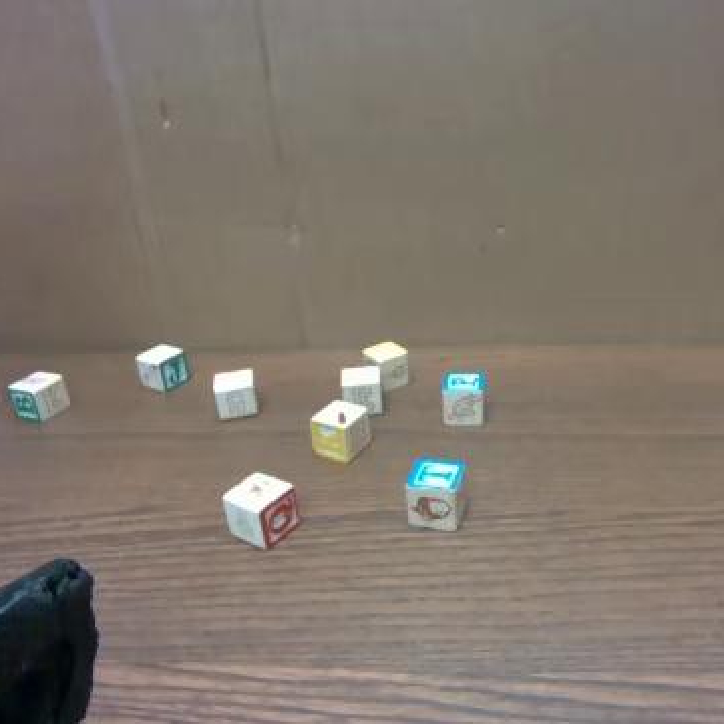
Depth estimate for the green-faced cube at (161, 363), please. 0.568 metres.
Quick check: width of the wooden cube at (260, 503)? 0.047 metres.
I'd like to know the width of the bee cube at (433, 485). 0.034 metres.
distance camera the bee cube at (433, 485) 0.384 metres.
